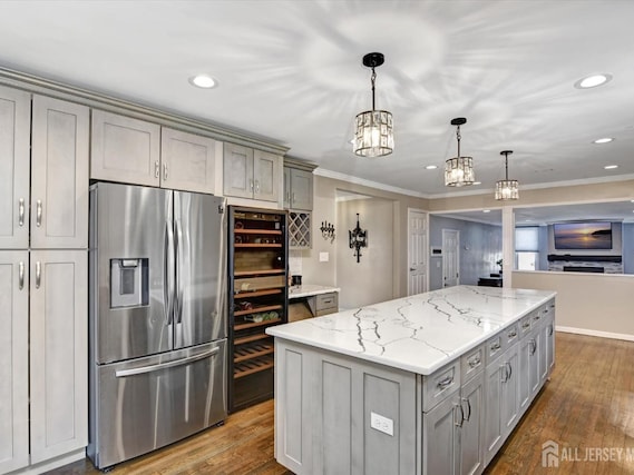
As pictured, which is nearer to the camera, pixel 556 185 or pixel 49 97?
pixel 49 97

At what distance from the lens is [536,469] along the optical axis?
7.47ft

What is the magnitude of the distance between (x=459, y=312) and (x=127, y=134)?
2.78 meters

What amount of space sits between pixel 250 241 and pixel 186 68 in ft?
5.50

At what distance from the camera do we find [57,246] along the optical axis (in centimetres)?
211

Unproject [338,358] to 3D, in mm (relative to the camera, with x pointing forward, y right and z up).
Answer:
(1805, 108, -633)

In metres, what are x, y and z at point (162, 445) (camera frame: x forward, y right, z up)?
(2.38, -1.09, -1.46)

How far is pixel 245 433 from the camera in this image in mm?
2649

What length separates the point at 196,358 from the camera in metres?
2.58

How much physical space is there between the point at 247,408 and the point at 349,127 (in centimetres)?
269

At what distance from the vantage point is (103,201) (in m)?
2.18

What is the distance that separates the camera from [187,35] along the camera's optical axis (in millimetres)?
1712

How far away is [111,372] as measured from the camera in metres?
2.18

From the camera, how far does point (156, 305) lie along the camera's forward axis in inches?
93.6

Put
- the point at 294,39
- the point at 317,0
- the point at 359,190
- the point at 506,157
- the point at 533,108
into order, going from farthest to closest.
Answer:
the point at 359,190
the point at 506,157
the point at 533,108
the point at 294,39
the point at 317,0

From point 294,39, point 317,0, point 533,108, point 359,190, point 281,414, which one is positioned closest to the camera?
point 317,0

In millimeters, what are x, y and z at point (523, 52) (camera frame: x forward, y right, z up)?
(1941, 1127, 1014)

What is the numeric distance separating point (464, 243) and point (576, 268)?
4494mm

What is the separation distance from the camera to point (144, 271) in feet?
7.76

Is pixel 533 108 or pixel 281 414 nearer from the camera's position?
pixel 281 414

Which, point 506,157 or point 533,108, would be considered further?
point 506,157

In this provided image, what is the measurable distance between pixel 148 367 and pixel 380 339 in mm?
1599

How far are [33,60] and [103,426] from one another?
2.24m
